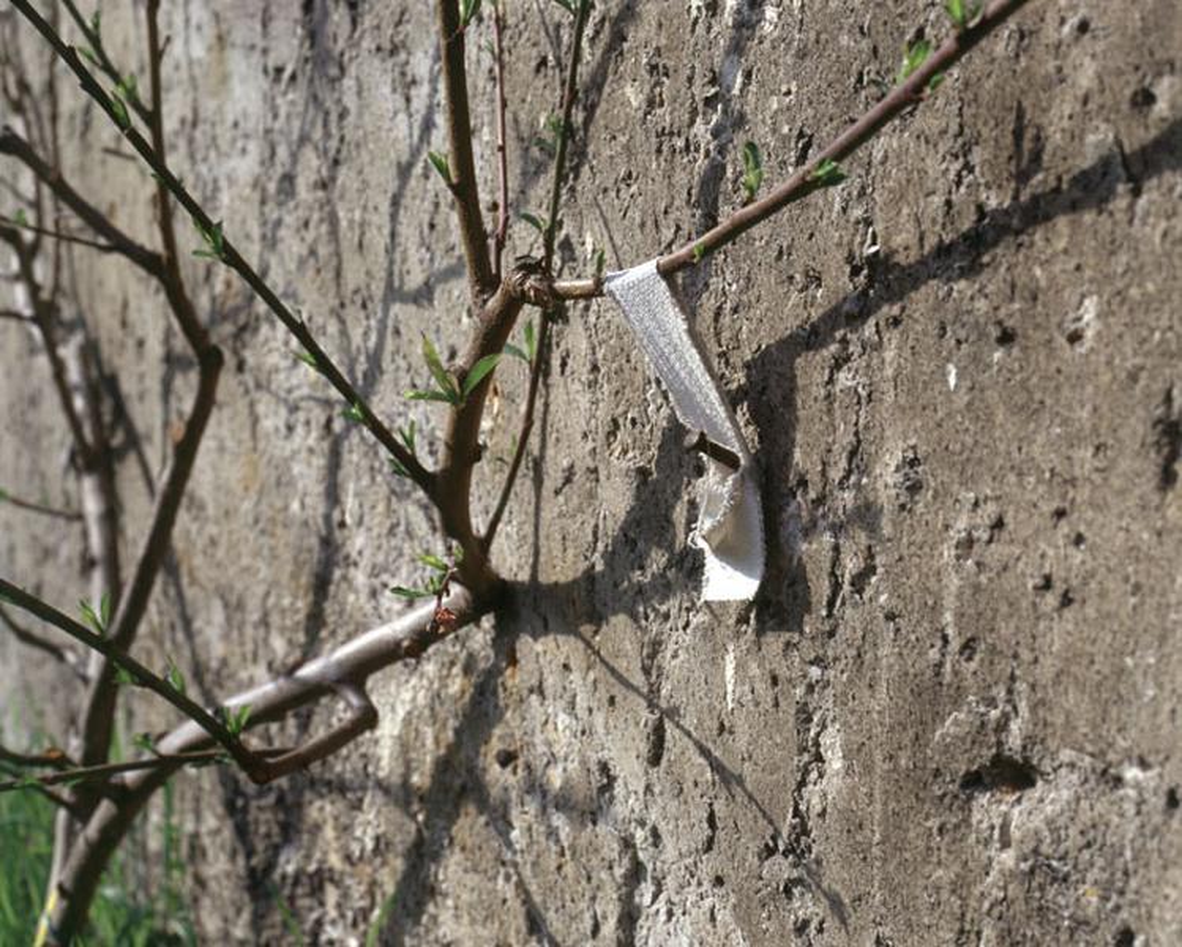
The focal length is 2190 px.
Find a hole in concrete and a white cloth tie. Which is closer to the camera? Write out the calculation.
Hole in concrete: at (1001, 777), depth: about 90.4 cm
White cloth tie: at (706, 415), depth: about 101.7 cm
Compare the depths: 90.4 < 101.7
Closer: hole in concrete
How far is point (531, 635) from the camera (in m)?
1.197
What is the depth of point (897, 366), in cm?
94.0
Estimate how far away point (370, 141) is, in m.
1.321
